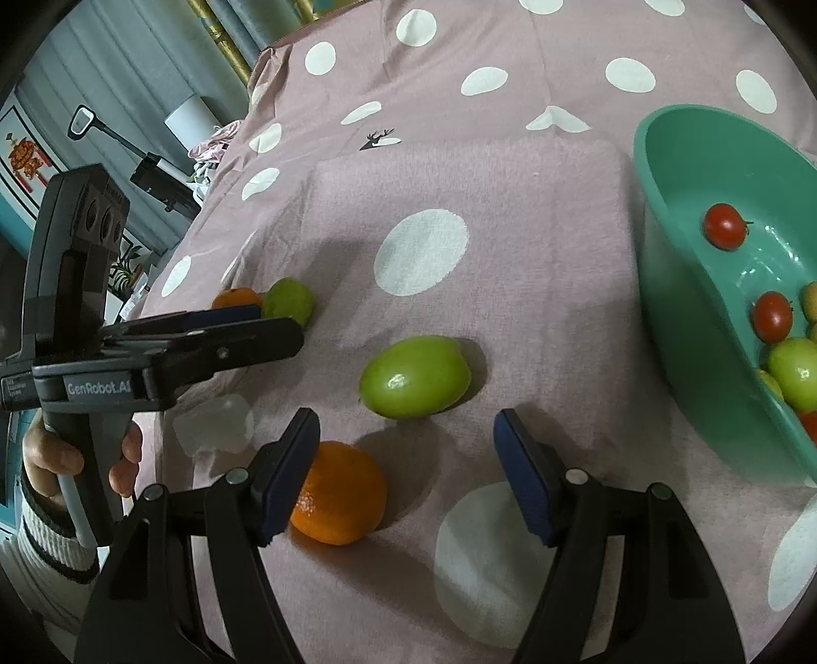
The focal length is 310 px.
Operator: Facing the camera, which way do I nudge the orange at 236,296 so it gets nearer the green fruit at 418,377, my left or right?
Robot: Left
Operator: If you cropped inward from the left edge of this photo, which would be cut off first, the green fruit at 418,377 or the orange at 236,296?
Robot: The orange
